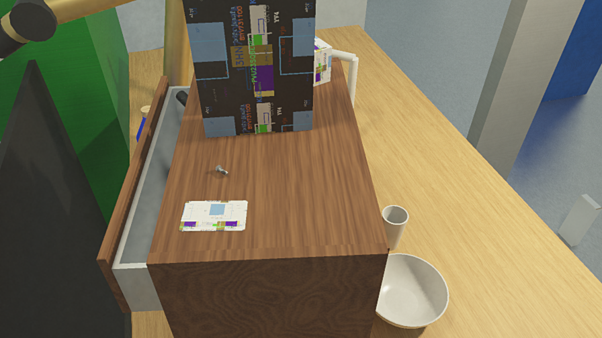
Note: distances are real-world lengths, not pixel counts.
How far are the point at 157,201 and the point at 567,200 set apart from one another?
252.1 cm

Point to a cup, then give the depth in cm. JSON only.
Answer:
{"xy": [394, 229], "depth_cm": 106.9}

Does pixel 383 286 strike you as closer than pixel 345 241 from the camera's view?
No

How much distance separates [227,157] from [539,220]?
956 millimetres

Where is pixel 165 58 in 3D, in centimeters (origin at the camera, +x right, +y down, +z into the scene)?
(-35.9, -29.3, 116.5)

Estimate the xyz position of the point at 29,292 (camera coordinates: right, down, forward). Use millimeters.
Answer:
(-658, 298, 1063)

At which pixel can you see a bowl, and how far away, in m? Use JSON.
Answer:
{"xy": [411, 292], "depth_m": 1.041}

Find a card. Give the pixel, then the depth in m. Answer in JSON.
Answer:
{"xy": [213, 216], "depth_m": 0.593}

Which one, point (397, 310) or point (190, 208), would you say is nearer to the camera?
point (190, 208)

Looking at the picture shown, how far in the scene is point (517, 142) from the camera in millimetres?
2163

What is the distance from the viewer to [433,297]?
1.012 metres

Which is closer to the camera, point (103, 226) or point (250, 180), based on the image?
point (250, 180)

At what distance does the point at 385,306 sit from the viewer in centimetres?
101.4

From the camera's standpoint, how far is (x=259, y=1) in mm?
586

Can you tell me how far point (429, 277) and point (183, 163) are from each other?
2.158ft

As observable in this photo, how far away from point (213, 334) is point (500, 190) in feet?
3.259

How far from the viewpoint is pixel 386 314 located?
0.992m

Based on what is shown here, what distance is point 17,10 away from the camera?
94.4 centimetres

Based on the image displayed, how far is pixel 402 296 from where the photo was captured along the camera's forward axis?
3.392ft

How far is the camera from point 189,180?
646 millimetres
